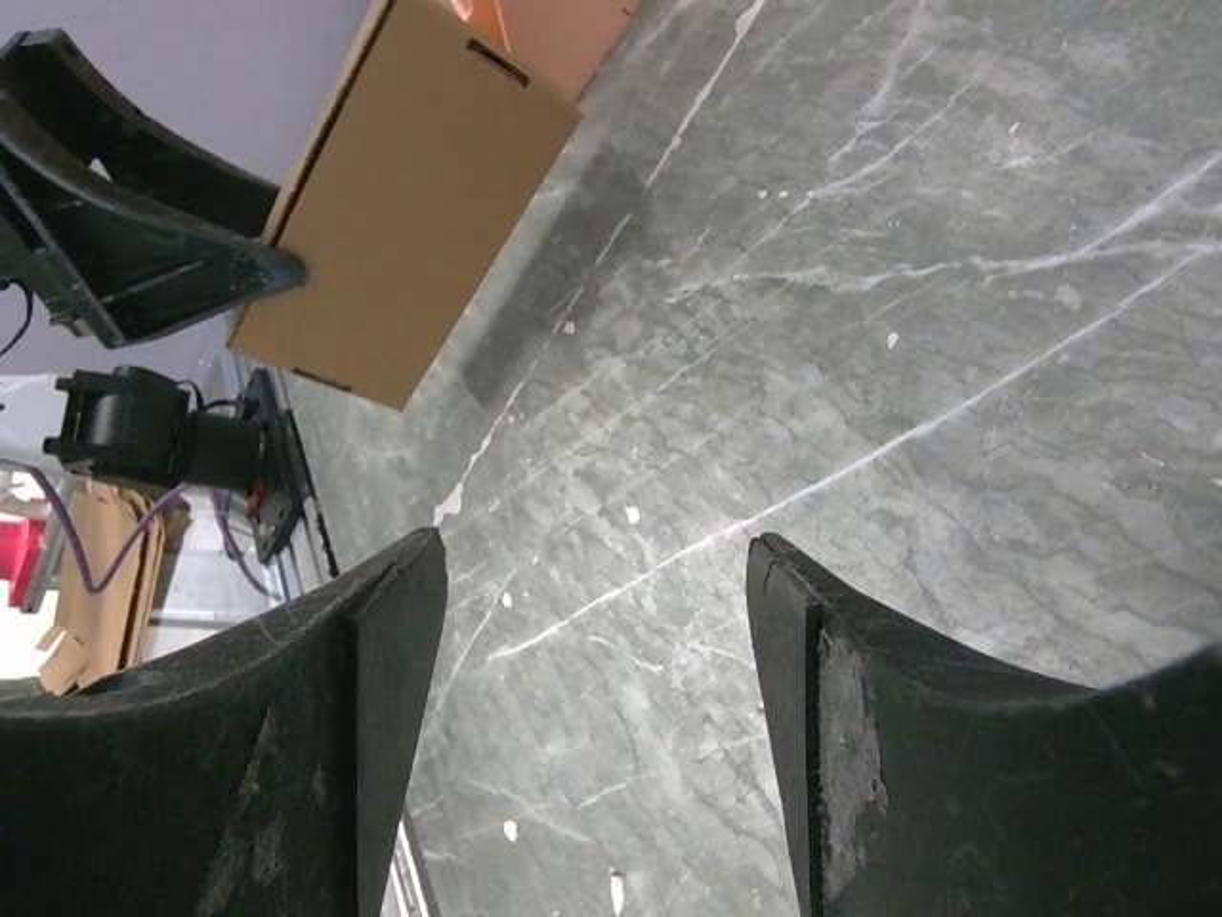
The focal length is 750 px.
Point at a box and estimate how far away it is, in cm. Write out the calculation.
Pixel: (440, 138)
Edges: (306, 377), (486, 44)
Size in the image = √((486 − 306)² + (377 − 44)²) = 379 px
Real size ≈ 17.8 cm
Depth = focal length × real size ÷ size in the image = 750 × 17.8 ÷ 379 = 35.2 cm
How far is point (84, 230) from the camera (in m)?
0.289
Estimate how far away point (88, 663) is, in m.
0.952
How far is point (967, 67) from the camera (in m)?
0.255
